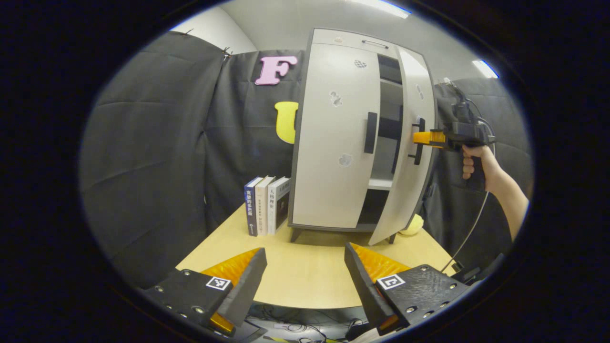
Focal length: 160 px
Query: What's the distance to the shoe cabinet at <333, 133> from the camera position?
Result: 496 mm.
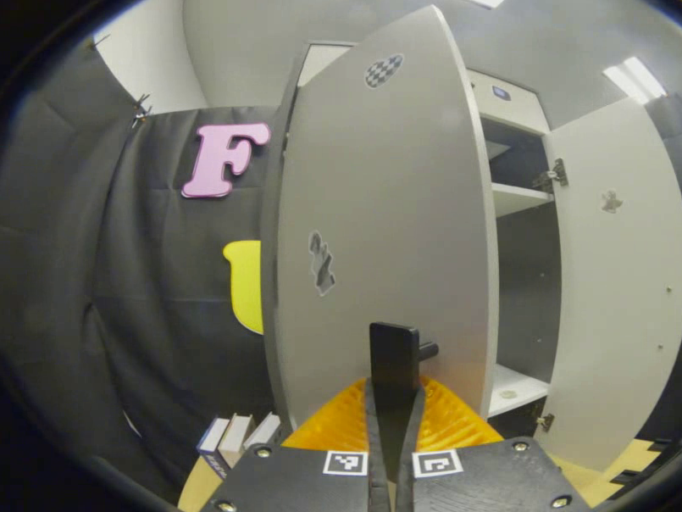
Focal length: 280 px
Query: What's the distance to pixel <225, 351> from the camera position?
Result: 607 mm.
